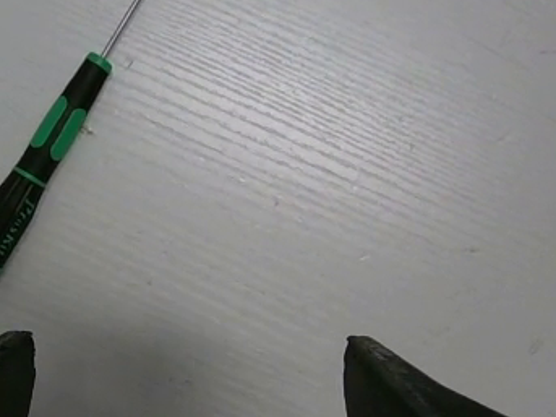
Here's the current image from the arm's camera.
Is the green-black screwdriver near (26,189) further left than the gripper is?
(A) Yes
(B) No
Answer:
A
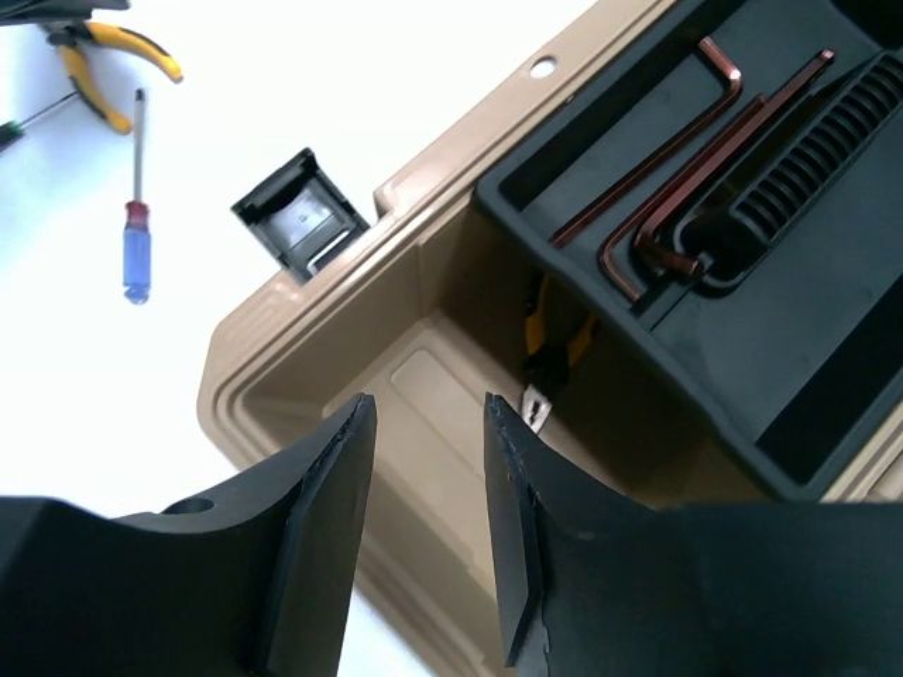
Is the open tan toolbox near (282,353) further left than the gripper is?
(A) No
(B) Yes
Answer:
B
